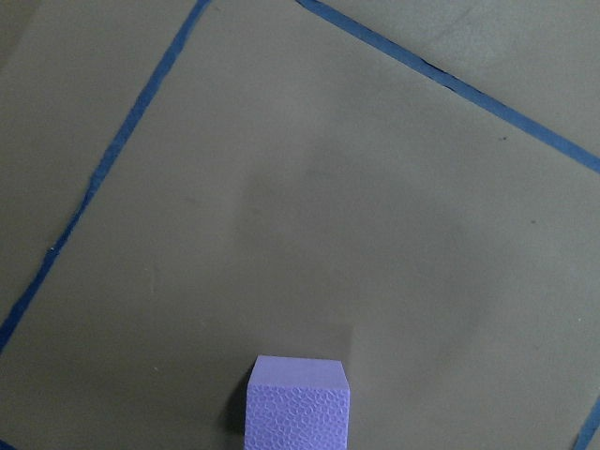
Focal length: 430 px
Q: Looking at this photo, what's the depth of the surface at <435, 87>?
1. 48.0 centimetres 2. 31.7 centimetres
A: 2. 31.7 centimetres
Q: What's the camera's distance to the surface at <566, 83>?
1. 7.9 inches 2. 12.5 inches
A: 2. 12.5 inches
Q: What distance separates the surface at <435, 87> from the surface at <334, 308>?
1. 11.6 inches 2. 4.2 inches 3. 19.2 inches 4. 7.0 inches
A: 4. 7.0 inches
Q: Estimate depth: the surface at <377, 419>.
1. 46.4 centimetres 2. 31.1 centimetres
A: 2. 31.1 centimetres
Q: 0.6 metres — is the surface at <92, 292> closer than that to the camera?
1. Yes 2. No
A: 1. Yes
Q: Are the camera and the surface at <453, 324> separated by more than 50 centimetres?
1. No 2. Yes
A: 1. No
